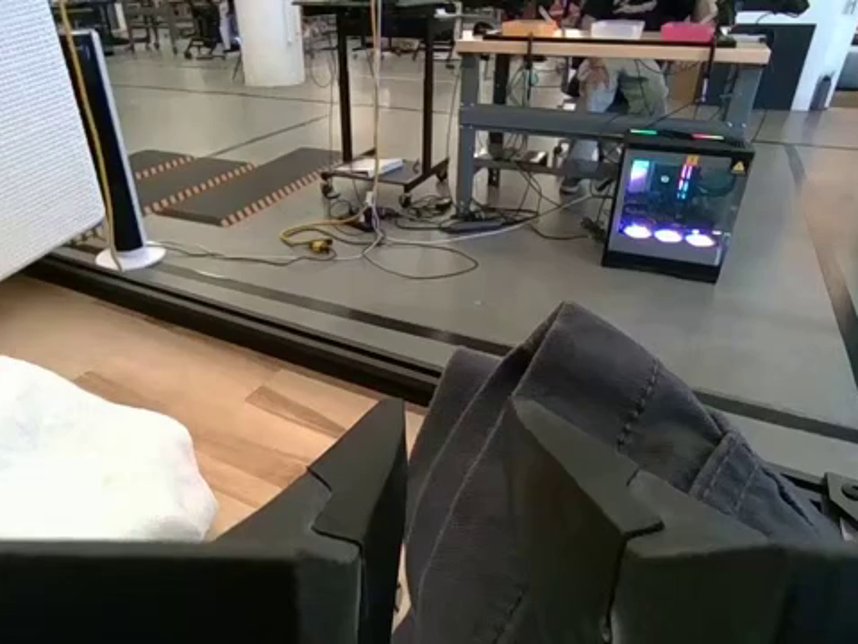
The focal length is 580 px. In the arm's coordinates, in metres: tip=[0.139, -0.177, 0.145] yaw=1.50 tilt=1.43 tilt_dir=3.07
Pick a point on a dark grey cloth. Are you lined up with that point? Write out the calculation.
Dark grey cloth: pixel (580, 367)
Spot straight below the gripper: (444, 594)
Error right in the picture ≈ 0.035 m
Error up in the picture ≈ 0.034 m
Picture right, in the arm's axes = (cos(yaw), sin(yaw)) = (cos(1.50), sin(1.50)) = (0.071, 0.997)
Picture up, in the arm's axes = (-sin(yaw), cos(yaw)) = (-0.997, 0.071)
Move = error right × picture right + error up × picture up = 0.035 × (0.071, 0.997) + 0.034 × (-0.997, 0.071) = (-0.031, 0.037) m
New position = tip + move = (0.139, -0.177) + (-0.031, 0.037) = (0.108, -0.140) m
Length of the move = √((-0.031)² + 0.037²) = 0.048 m
Lined up (within 0.02 m)? 0.048 ≥ 0.02, so no
